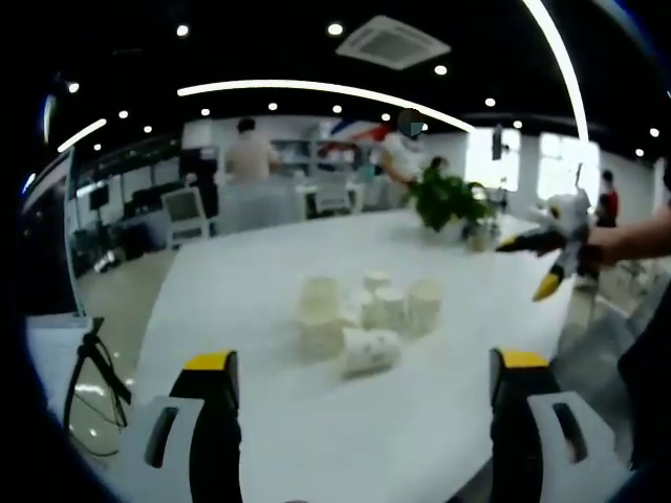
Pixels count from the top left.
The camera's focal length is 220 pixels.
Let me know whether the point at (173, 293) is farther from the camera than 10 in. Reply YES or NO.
YES
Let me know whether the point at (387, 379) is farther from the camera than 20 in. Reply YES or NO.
NO
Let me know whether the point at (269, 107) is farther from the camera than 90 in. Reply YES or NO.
YES
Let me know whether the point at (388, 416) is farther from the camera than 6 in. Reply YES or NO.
YES
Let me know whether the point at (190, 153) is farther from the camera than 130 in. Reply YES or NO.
NO
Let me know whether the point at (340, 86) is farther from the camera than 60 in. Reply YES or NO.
YES
